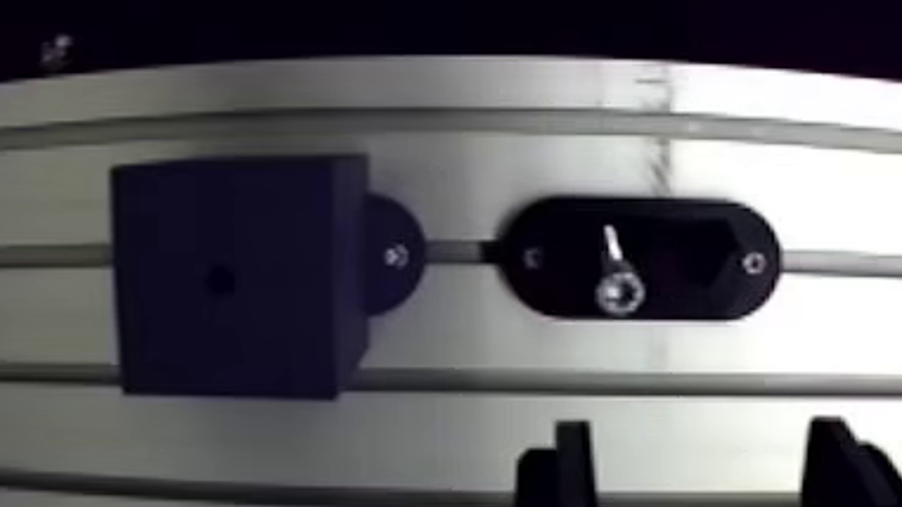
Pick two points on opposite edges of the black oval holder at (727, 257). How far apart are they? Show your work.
True span: about 11.0 cm
Edges: (488, 259), (782, 259)
Apparent span = 782 - 488 = 294 px
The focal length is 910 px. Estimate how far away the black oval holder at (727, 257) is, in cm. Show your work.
Distance from the camera = focal length * true span / apparent span = 910 * 11.0 / 294 = 34.0 cm
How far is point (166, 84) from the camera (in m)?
0.32
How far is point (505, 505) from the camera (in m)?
0.37
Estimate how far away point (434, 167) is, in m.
0.33
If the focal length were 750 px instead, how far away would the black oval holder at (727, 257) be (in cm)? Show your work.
Distance from the camera = focal length * true span / apparent span = 750 * 11.0 / 294 = 28.1 cm
